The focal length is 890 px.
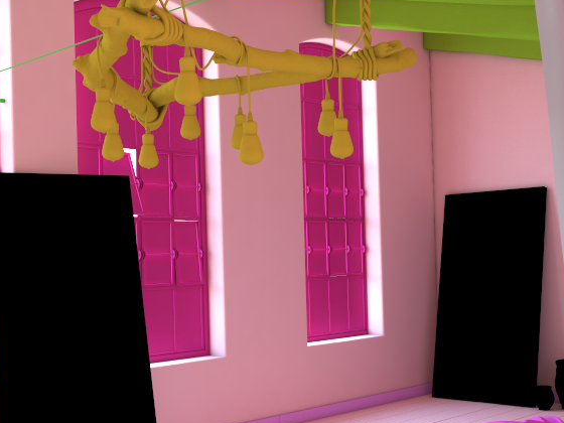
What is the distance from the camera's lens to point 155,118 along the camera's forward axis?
4.75m

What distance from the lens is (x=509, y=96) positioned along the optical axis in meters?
9.67

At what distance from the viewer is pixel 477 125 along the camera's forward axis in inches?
390

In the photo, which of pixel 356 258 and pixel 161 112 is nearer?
pixel 161 112

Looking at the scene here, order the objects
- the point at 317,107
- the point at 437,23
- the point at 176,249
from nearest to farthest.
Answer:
1. the point at 176,249
2. the point at 437,23
3. the point at 317,107

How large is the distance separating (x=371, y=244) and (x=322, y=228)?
28.2 inches

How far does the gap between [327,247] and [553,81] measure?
6.10 metres

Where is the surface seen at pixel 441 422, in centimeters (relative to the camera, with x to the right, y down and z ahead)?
(146, 194, 825)

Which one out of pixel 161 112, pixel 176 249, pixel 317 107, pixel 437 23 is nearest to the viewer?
pixel 161 112

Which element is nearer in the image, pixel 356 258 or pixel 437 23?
pixel 437 23

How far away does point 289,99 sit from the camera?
27.8 ft

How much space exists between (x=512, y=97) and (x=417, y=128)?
1046 millimetres

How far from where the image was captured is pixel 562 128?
3016 millimetres

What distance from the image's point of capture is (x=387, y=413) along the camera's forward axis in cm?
875

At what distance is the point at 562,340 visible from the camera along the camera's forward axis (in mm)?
9215

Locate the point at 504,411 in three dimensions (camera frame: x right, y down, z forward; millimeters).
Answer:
(2147, 1942, 8777)

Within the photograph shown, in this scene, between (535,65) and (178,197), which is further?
(535,65)

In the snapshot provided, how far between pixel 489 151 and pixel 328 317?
2.56m

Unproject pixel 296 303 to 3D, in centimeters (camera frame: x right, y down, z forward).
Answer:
(13, 87, 838)

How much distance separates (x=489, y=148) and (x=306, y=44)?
2351mm

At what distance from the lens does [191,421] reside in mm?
7318

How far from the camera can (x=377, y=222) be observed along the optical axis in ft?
31.1

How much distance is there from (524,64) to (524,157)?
0.96m
